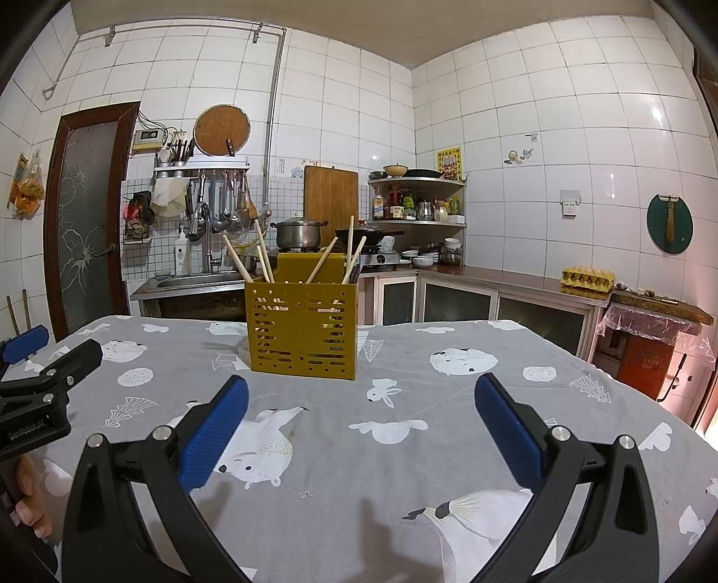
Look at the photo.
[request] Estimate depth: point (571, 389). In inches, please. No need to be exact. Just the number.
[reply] 11
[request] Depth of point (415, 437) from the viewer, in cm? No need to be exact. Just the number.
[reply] 24
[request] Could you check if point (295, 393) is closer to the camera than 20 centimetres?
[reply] no
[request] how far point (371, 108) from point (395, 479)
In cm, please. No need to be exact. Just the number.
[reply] 247
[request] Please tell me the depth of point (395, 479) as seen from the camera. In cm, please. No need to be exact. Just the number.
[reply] 19
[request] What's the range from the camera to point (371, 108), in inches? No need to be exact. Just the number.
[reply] 77
